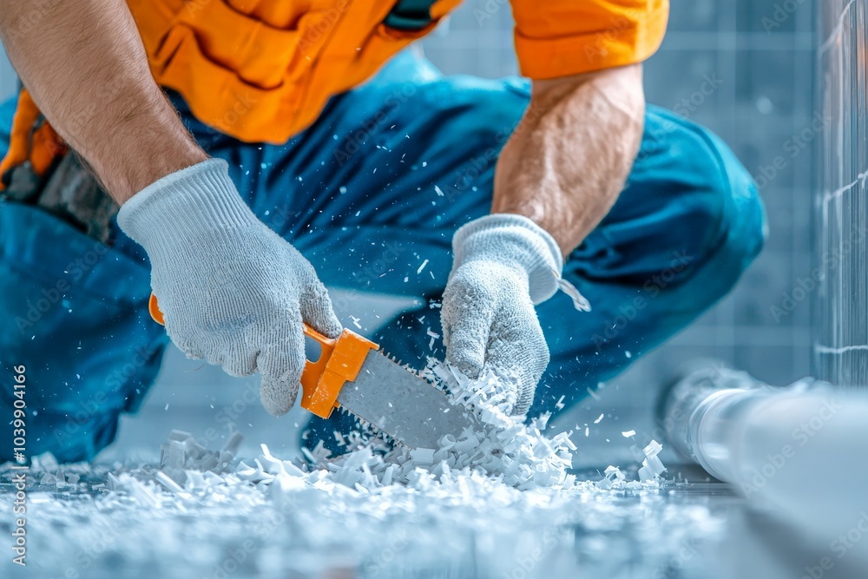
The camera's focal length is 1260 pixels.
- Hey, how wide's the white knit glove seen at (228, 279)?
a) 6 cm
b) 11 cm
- b
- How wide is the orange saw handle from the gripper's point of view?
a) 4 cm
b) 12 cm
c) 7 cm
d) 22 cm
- c
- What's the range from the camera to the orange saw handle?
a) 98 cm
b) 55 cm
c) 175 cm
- a
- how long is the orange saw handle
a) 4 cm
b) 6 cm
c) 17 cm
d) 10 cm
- c
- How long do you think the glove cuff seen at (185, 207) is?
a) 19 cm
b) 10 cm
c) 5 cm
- b
